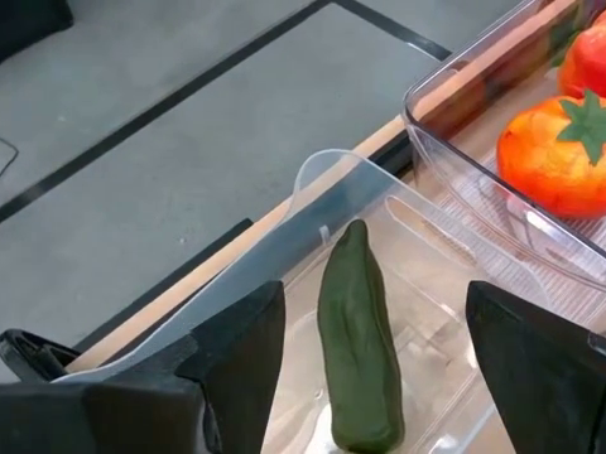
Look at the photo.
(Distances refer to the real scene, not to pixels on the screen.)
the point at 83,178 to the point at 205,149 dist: 47 centimeters.
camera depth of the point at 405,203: 28 centimeters.
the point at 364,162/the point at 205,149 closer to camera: The point at 364,162.
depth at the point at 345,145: 140 centimeters.
